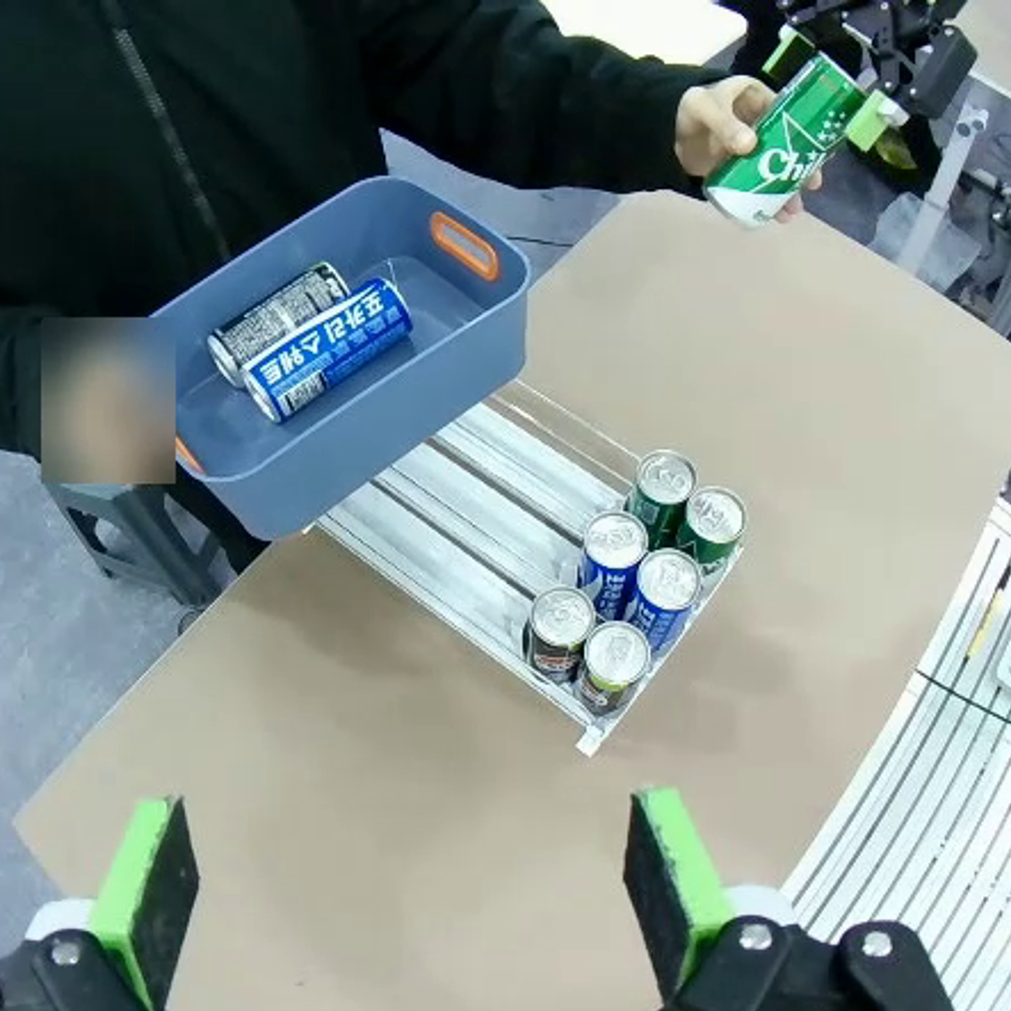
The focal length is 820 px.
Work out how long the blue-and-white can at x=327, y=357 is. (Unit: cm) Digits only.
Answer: 13.5
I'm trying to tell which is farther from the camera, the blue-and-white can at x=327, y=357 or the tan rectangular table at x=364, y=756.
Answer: tan rectangular table
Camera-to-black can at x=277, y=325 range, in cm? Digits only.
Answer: 61.4
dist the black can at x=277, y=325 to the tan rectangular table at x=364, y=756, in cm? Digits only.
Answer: 38.8
